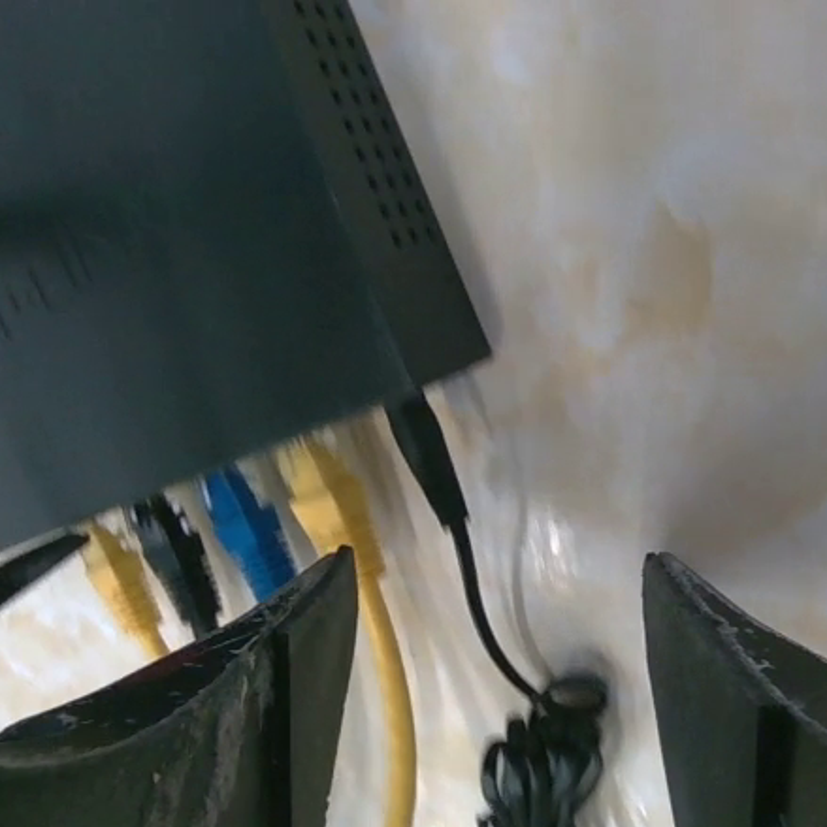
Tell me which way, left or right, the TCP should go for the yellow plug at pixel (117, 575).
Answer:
left
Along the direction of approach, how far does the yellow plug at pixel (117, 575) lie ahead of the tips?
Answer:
3.3 cm
